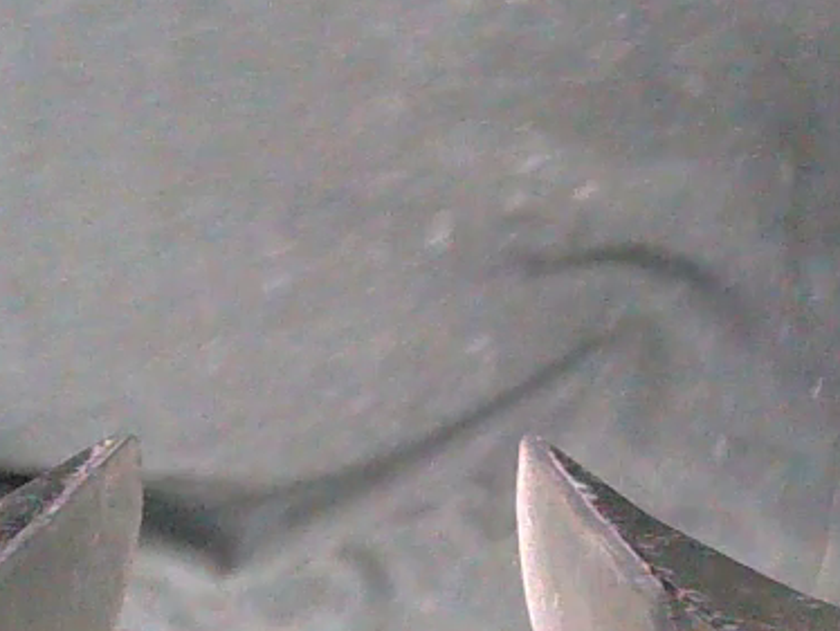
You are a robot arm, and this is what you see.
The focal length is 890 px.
(1) How far ahead of the fingertips is the black cloth at <322, 153>, measured along the gripper's pointing direction?
Solution: about 93 mm
(2) How much lateral travel brings the tool tip in line with the black cloth at <322, 153>?
Solution: left 4 mm
